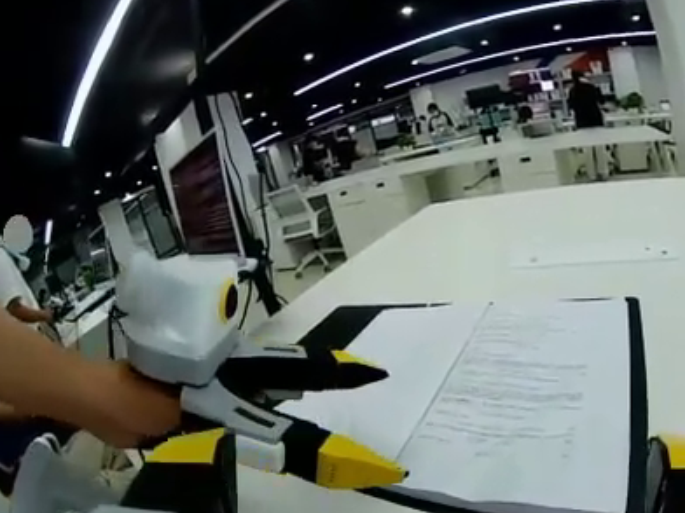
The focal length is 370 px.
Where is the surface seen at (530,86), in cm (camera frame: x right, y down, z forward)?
(245.6, -246.0, 427.4)

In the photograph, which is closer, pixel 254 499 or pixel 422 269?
pixel 254 499

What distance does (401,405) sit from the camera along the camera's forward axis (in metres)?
0.340

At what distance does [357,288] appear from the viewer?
0.724 metres

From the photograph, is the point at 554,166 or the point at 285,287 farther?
the point at 285,287

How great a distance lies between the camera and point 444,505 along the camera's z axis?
220mm

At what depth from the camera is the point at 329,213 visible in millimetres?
3573

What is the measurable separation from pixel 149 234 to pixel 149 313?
19.868ft

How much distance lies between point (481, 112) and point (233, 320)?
586.5cm

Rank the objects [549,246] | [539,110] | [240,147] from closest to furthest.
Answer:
[549,246] → [539,110] → [240,147]

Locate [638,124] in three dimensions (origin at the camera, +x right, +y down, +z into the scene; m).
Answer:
(3.628, -1.833, 3.378)

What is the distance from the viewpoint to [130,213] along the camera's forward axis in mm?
5331

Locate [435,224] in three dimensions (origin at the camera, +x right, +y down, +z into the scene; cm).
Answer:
(25.8, -9.2, 100.2)

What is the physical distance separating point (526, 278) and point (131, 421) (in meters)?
0.531

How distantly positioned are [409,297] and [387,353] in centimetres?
16.8

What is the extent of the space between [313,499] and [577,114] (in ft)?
15.367

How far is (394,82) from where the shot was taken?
5.860 meters

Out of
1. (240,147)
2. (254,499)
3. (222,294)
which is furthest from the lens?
(240,147)

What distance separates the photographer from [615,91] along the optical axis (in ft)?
15.385

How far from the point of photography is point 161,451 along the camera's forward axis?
3.47 inches

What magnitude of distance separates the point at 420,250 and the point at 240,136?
4834mm

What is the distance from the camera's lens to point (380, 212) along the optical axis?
2901mm

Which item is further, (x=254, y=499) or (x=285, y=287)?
(x=285, y=287)
